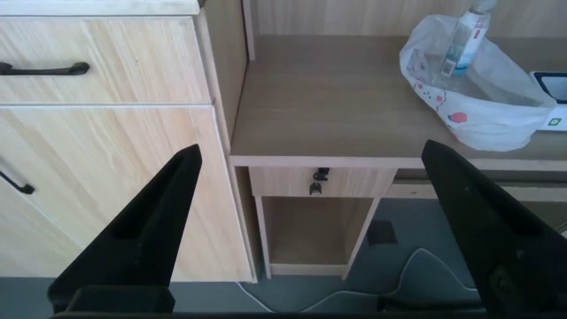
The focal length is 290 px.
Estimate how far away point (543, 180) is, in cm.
61.3
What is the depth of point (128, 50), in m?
0.38
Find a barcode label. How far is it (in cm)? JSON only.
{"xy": [447, 69], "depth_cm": 62.2}
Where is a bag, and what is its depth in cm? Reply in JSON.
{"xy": [494, 114], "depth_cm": 49.6}
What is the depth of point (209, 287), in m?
1.07
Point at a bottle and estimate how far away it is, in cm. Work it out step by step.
Position in the image: (473, 25)
Opposite edges: (452, 36), (477, 47)
Size in pixels = √((477 − 452)² + (47 − 36)²) = 27 px
Real size ≈ 5.4 cm
Distance from the camera = focal length × real size ÷ size in pixels = 290 × 5.4 ÷ 27 = 58.0 cm
